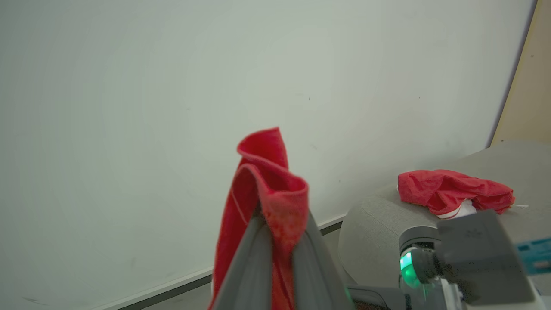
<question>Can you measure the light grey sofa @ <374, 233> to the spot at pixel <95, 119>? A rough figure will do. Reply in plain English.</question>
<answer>Around 73 centimeters.</answer>
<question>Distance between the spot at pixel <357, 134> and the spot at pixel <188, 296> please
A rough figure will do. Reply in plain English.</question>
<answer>roughly 83 centimeters</answer>
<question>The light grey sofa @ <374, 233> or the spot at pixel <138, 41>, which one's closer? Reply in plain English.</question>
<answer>The spot at pixel <138, 41> is nearer.</answer>
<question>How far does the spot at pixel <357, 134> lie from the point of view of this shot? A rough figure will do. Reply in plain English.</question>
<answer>78 centimeters.</answer>
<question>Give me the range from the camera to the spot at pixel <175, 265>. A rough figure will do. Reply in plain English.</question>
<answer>The camera is 67 centimeters from the spot at pixel <175, 265>.</answer>
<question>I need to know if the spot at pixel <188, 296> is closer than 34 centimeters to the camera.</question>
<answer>No</answer>
